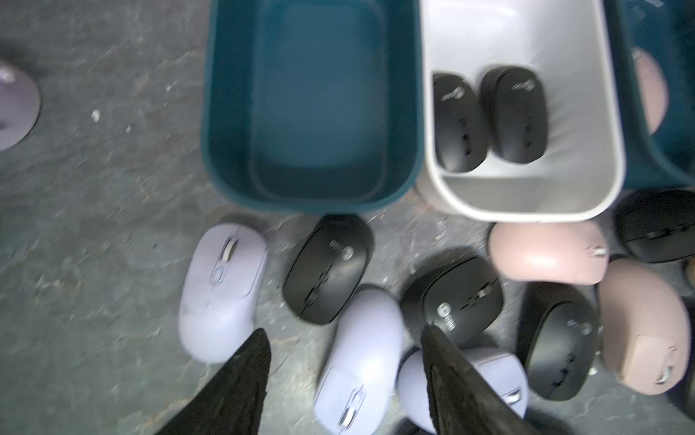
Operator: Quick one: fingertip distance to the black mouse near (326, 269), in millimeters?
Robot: 111 millimeters
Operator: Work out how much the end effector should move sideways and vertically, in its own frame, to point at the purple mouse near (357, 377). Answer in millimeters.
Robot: 8 millimeters right, 110 millimeters down
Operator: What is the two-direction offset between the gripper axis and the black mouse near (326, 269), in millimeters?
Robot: 17 millimeters left, 47 millimeters down
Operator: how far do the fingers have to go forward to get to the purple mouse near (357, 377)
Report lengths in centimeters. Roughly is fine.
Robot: 5 centimeters
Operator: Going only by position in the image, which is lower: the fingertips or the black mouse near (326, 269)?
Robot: the fingertips
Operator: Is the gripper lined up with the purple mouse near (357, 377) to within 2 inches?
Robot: no
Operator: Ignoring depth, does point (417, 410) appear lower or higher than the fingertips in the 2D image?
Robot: lower
